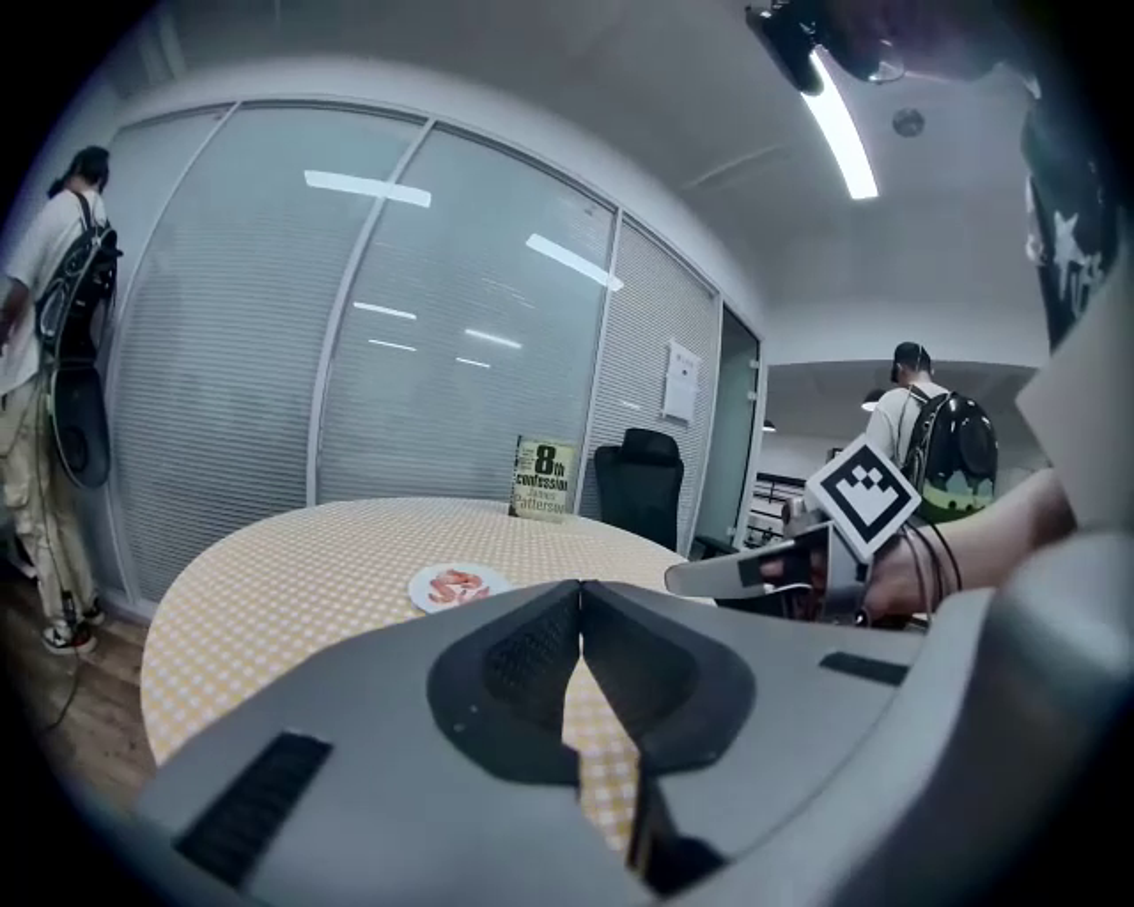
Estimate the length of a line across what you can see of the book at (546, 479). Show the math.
Physical size ~ 18.9 cm
Opposite edges: (514, 475), (575, 484)
Apparent size = sqrt((575 - 514)**2 + (484 - 475)**2) = 62 px
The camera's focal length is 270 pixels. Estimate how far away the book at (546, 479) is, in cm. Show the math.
Distance from the camera = focal length * physical size / apparent size = 270 * 18.9 / 62 = 82.3 cm
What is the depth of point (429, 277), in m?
0.83
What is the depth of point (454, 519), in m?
0.68
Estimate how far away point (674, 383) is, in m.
1.58
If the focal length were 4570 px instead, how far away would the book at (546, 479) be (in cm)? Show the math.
Distance from the camera = focal length * physical size / apparent size = 4570 * 18.9 / 62 = 1393.1 cm
